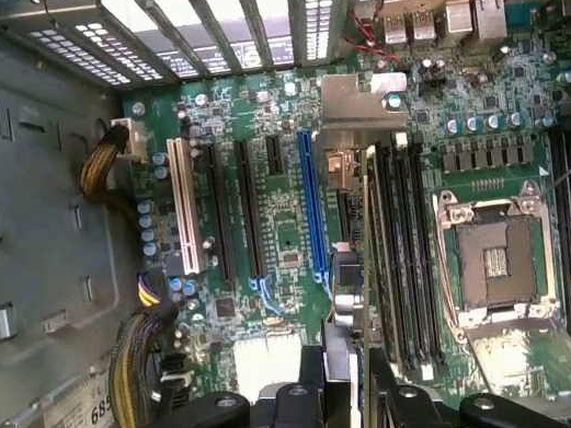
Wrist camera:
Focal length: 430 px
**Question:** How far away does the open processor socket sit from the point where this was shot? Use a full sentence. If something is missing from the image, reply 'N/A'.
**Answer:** The image puts the open processor socket at a depth of 27.5 centimeters.

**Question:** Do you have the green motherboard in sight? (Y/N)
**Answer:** Y

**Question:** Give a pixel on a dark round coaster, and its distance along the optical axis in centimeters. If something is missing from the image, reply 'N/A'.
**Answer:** N/A

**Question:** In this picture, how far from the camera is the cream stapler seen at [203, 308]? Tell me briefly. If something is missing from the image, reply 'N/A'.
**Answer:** N/A

